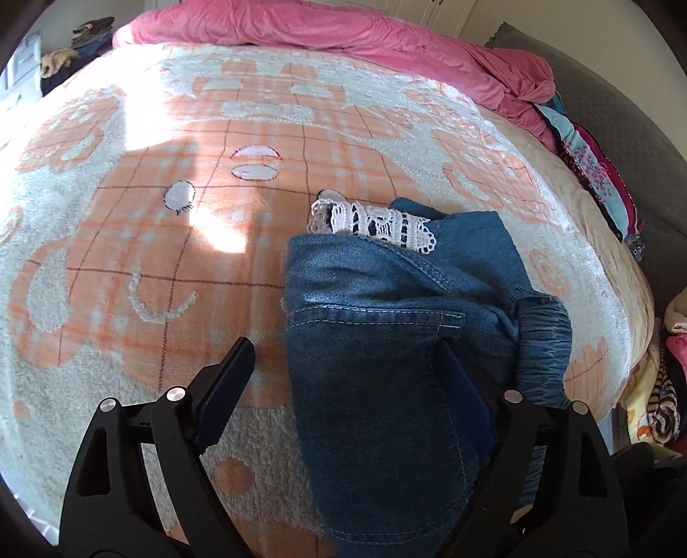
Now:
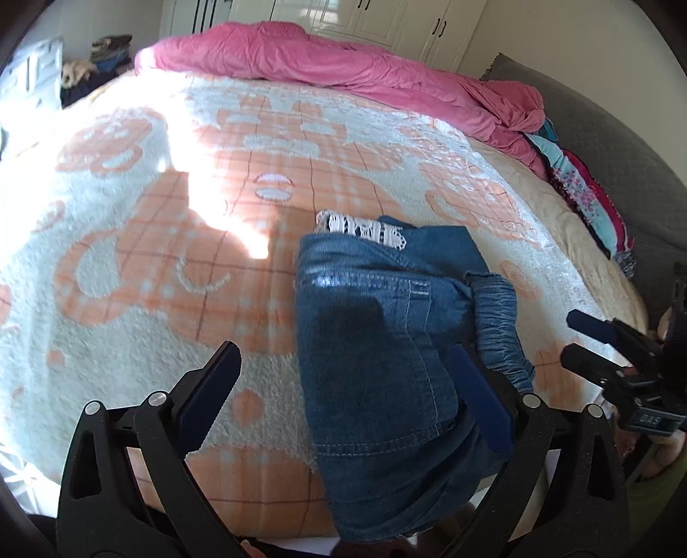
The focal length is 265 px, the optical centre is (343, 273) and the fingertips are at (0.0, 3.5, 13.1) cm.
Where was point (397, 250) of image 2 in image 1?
[425, 256]
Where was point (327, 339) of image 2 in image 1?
[332, 391]
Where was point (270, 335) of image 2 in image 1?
[254, 383]
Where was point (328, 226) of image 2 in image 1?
[330, 222]
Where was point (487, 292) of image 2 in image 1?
[539, 326]
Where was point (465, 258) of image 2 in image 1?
[500, 254]
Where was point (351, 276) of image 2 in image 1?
[368, 313]
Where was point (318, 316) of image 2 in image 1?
[319, 360]
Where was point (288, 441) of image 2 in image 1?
[288, 511]
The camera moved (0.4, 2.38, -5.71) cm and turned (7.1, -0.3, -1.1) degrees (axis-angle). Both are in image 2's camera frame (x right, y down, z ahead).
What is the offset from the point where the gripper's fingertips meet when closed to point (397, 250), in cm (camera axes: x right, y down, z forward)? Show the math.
Same point in image 1: (425, 256)
Lens distortion: small
With the camera's turn undone = (425, 256) rotated by (-7.1, 0.3, 1.1) degrees = (427, 290)
Shift in y = 290 − 250 = 40 px
Pixels from centre = 290 − 273 = 17 px
Depth = (focal length × move down − pixels from centre × move ahead) / shift = (265 × 2.38 − 17 × (-5.71)) / 40 = (630.7 − (-97.07)) / 40 = 727.77 / 40 = 18.2 cm
Right of the camera = (x − centre x) × depth / focal length = (397 − 343) × 18.2 / 265 = 3.7 cm
Down from the camera = (y − centre y) × depth / focal length = (250 − 273) × 18.2 / 265 = -1.6 cm
Offset = (right, down, depth) − fingertips = (3.7, -1.6, 18.2) − (0.0, 3.5, 13.1) = (3.7, -5.1, 5.1) cm
Would closing now pinch that exact spot? no
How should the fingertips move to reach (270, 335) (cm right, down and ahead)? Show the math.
Same point in image 1: (254, 383)
Lens distortion: noticeable, but triangulation still works here
With the camera's turn undone = (254, 383) rotated by (-7.1, 0.3, 1.1) degrees = (248, 422)
Shift in y = 422 − 335 = 87 px
Pixels from centre = 422 − 273 = 149 px
Depth = (focal length × move down − pixels from centre × move ahead) / shift = (265 × 2.38 − 149 × (-5.71)) / 87 = (630.7 − (-850.79)) / 87 = 1481.49 / 87 = 17.0 cm
Right of the camera ≈ -4.9 cm
Down from the camera ≈ 4.2 cm
Offset = (right, down, depth) − fingertips = (-4.9, 4.2, 17.0) − (0.0, 3.5, 13.1) = (-4.9, 0.7, 3.9) cm
Would closing now pinch that exact spot? no
